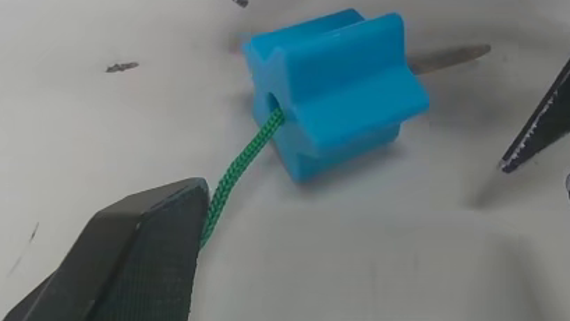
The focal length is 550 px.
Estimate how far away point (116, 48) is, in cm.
14.1
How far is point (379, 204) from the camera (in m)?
0.123
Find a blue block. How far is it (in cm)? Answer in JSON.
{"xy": [342, 81], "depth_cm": 11.1}
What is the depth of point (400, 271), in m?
0.113
